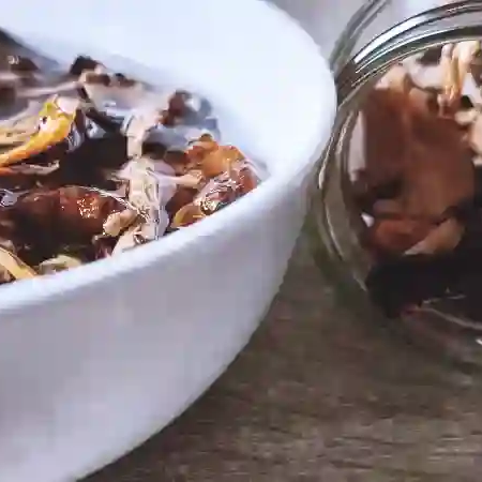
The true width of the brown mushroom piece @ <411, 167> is 25mm.
